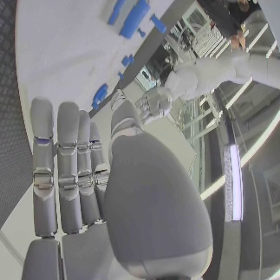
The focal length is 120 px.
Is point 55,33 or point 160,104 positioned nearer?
point 55,33

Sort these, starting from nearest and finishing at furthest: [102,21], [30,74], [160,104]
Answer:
[30,74] < [102,21] < [160,104]

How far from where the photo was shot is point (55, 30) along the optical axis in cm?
7.9

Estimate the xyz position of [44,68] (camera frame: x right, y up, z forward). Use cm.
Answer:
(-10.8, 7.1, 9.8)

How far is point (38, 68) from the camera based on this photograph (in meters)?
0.089

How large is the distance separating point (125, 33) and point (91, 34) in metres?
0.060

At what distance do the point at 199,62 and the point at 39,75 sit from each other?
1.674 ft

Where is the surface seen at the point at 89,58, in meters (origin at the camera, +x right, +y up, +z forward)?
(-0.084, 0.117, 0.176)

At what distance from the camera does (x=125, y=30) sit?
0.539 ft

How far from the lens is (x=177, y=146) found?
1.519 m

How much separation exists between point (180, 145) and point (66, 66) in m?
1.547

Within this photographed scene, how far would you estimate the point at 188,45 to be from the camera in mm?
667

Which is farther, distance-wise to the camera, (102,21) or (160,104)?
(160,104)

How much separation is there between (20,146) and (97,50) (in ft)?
0.634

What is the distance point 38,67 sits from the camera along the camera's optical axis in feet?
0.289

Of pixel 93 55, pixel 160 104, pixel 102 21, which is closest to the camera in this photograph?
pixel 102 21

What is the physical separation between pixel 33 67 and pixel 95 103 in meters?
0.300

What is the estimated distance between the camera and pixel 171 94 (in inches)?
16.55

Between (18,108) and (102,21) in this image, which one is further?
(102,21)

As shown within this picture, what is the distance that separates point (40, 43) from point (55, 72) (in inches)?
1.98

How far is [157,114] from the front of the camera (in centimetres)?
41.8

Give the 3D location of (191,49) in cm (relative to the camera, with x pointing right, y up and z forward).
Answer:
(36.1, 49.5, 68.3)

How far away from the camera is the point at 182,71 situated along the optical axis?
403 millimetres
